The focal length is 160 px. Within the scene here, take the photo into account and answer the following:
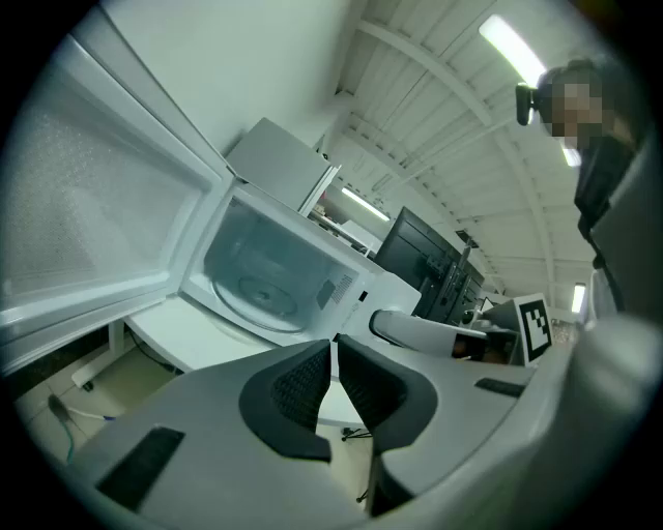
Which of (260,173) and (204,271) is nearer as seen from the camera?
(204,271)

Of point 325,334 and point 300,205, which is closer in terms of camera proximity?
point 325,334

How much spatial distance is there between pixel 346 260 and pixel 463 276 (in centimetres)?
151.3

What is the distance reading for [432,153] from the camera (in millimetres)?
1619

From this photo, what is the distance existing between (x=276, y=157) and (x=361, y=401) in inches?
39.12

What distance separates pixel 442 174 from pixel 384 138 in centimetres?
100.1

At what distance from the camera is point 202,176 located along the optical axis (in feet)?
0.495

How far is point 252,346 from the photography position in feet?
0.866

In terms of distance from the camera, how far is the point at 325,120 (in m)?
1.308

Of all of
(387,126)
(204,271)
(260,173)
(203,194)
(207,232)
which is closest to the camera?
(203,194)

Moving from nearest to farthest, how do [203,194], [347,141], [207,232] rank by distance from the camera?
[203,194], [207,232], [347,141]

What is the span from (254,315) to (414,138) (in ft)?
8.132

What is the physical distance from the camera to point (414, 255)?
123.0 cm

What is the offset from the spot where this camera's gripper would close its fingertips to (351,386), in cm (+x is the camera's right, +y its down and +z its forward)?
(0.5, 2.8, -2.1)

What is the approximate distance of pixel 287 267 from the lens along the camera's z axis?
20.58 inches

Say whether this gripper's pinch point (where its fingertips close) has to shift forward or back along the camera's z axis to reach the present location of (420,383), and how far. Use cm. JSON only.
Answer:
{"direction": "back", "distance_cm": 5.9}

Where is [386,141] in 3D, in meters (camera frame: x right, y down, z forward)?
(0.779, -1.787, 1.849)

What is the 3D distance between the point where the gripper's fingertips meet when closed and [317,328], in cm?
25.2

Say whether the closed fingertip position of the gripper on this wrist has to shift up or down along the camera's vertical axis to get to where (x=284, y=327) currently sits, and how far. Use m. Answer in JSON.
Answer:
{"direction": "down", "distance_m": 0.084}

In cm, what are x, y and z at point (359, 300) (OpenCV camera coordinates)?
(5.6, 7.5, 31.6)

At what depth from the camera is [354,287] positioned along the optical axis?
1.019 ft

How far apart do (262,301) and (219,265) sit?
153 millimetres

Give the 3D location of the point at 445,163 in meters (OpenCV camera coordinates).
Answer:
(1.542, -1.391, 1.635)

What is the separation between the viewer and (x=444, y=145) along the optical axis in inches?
54.88

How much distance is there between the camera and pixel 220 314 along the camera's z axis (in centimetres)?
25.2

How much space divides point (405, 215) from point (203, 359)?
1.384 metres
